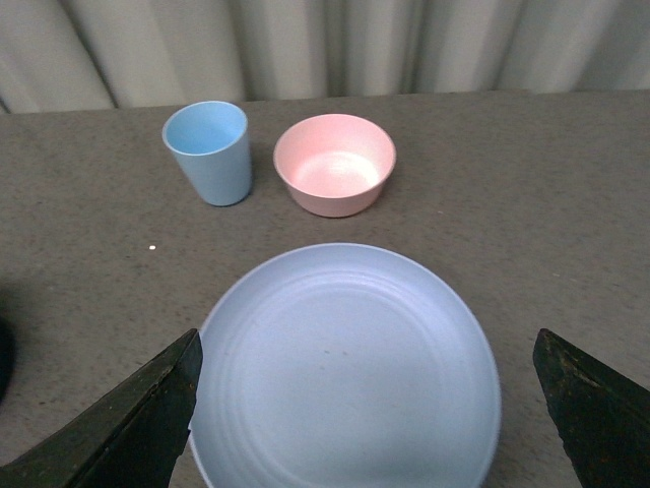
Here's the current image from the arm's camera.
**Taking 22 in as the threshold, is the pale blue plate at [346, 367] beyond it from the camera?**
No.

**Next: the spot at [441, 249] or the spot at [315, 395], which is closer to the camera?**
spot at [315, 395]

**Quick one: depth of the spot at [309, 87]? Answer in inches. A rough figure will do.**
21

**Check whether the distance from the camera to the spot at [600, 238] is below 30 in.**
Yes.

